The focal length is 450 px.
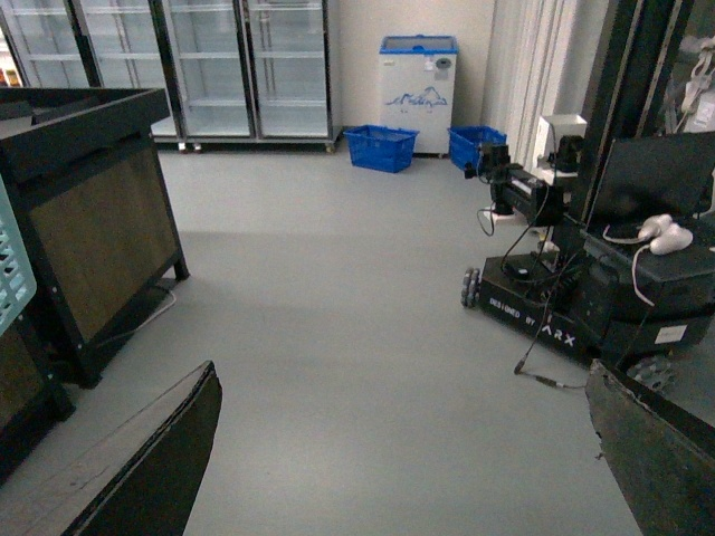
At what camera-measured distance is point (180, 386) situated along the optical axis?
8.2 centimetres

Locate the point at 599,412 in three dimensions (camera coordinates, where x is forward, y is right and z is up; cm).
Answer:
(9.4, 5.1, -3.0)

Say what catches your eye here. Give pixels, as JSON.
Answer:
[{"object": "dark wooden stand", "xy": [91, 213]}, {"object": "white chest freezer", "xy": [416, 78]}]

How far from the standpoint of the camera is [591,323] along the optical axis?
1.178 metres

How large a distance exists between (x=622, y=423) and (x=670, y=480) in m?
0.012

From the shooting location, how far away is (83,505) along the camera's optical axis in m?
0.062

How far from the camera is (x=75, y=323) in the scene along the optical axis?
1.192 meters

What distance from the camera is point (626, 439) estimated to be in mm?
85

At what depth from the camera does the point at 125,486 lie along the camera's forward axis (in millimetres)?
69

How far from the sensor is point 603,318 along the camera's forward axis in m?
1.129

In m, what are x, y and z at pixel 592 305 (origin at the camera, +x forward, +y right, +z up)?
(1.163, 0.617, -0.085)

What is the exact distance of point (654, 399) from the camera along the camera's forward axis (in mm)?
82
